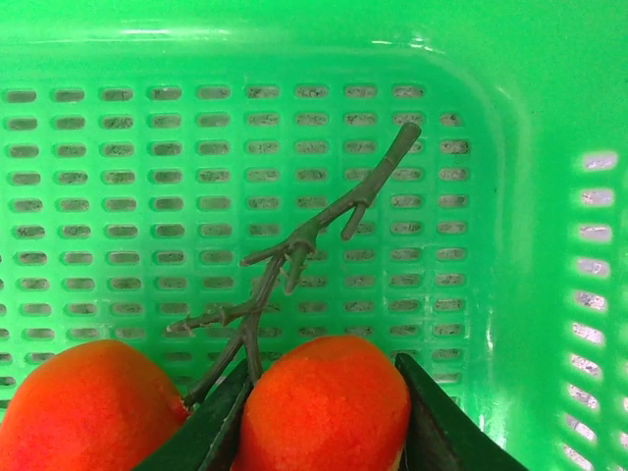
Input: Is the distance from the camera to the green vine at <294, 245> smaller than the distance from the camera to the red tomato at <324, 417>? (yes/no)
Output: No
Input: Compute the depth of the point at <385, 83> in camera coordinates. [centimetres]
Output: 9.1 cm
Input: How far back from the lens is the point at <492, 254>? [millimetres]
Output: 96 mm
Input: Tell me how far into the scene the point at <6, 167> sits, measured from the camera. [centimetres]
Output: 9.4 cm
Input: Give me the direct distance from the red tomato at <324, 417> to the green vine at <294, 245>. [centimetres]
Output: 4.1 cm
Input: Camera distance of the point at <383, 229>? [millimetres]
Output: 95 mm
